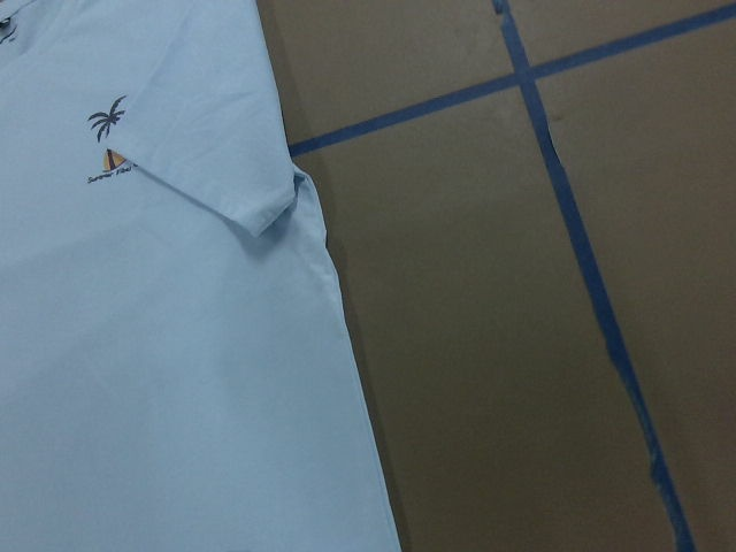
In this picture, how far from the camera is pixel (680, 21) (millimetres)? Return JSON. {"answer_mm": 335}
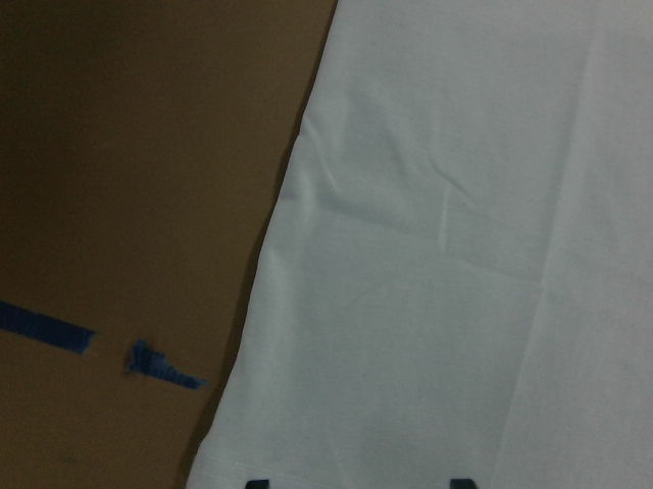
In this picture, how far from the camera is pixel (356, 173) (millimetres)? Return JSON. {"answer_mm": 225}
